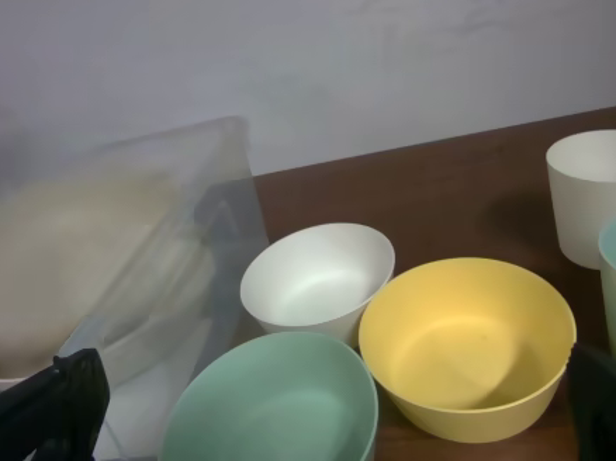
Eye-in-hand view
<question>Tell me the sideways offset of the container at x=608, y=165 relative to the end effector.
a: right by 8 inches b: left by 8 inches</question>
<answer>a</answer>
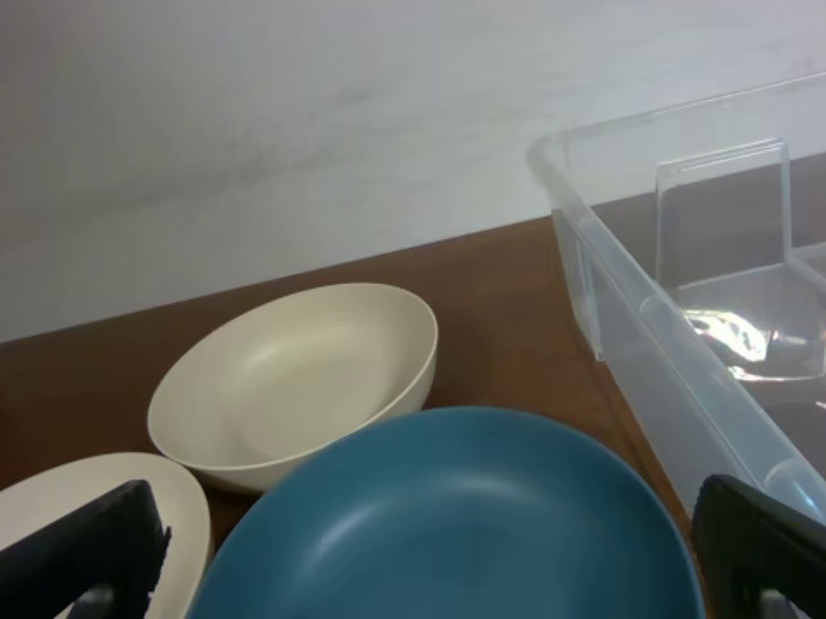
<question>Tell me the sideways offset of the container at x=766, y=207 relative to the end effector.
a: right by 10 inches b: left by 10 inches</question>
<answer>a</answer>
